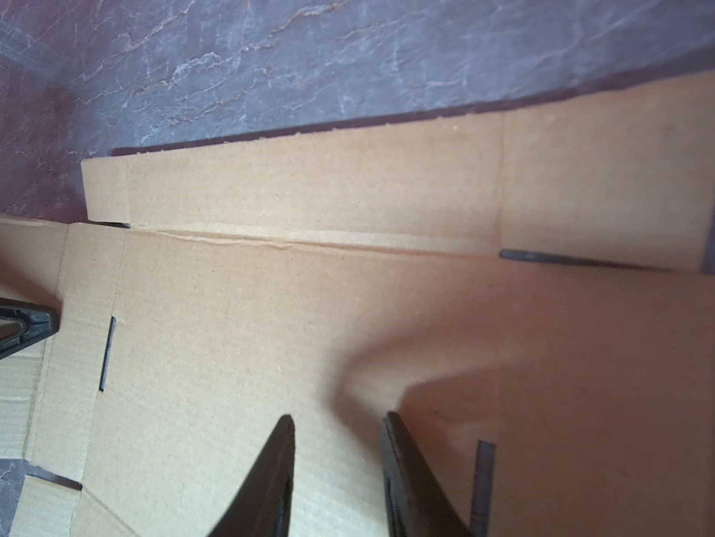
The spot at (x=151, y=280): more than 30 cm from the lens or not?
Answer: no
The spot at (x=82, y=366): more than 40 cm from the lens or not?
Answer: no
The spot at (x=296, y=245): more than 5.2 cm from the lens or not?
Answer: yes
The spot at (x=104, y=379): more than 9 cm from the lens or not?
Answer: yes
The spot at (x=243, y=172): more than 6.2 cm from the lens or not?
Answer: yes
